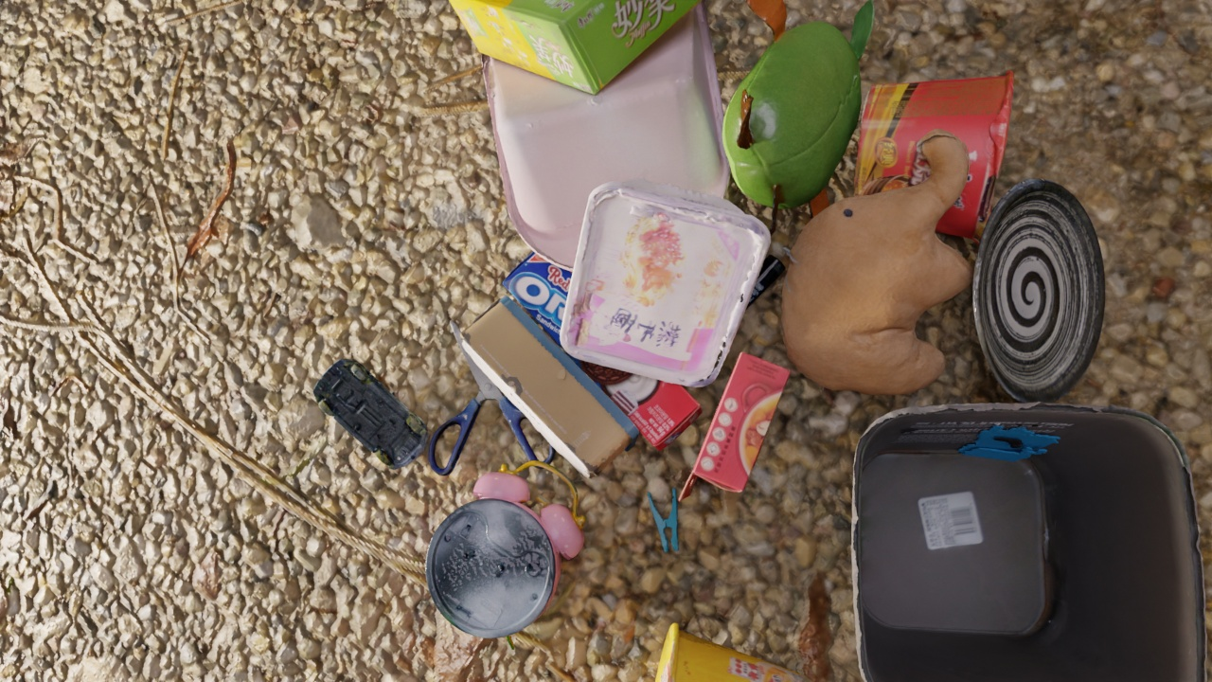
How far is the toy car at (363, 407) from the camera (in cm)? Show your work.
Endpoints: (326, 371), (417, 456)
True size: about 11.8 cm
Size in pixels = sqrt((417 - 326)^2 + (456 - 371)^2) = 125 px
Focal length: about 870 px
Distance from the camera = focal length * true size / size in pixels = 870 * 11.8 / 125 = 82.1 cm
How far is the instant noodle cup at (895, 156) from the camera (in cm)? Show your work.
Endpoints: (943, 79), (943, 234)
True size: about 12.8 cm
Size in pixels = 234 - 79 = 155 px
Distance from the camera = focal length * true size / size in pixels = 870 * 12.8 / 155 = 71.8 cm
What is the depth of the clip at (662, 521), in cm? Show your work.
Endpoints: (650, 492), (662, 550)
True size: about 5.2 cm
Size in pixels = sqrt((662 - 650)^2 + (550 - 492)^2) = 59 px
Distance from the camera = focal length * true size / size in pixels = 870 * 5.2 / 59 = 76.7 cm
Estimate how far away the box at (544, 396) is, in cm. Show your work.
Endpoints: (479, 316), (614, 458)
True size: about 17.1 cm
Size in pixels = sqrt((614 - 479)^2 + (458 - 316)^2) = 196 px
Distance from the camera = focal length * true size / size in pixels = 870 * 17.1 / 196 = 75.9 cm
